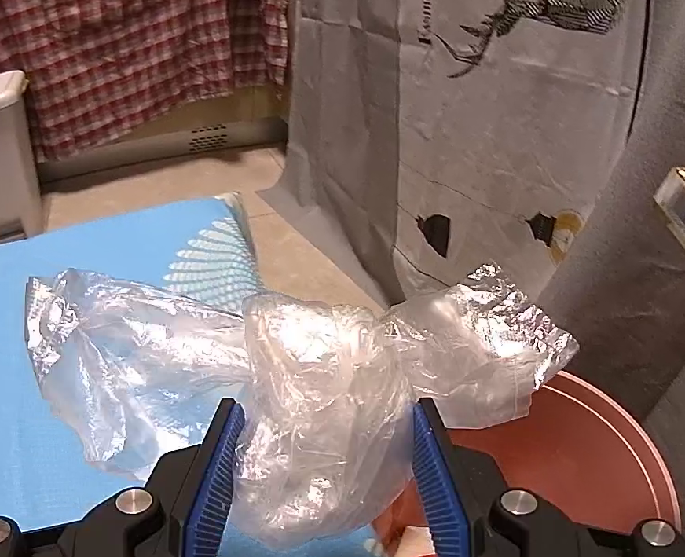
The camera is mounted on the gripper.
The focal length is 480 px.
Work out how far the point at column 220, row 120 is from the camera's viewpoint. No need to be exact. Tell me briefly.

It's 47 in away.

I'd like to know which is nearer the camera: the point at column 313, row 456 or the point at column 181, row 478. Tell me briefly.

Pretty sure it's the point at column 181, row 478.

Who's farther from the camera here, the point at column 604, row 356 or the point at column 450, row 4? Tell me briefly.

The point at column 450, row 4 is the farther one.

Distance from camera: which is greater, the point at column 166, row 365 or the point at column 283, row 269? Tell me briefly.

The point at column 283, row 269, it's more distant.

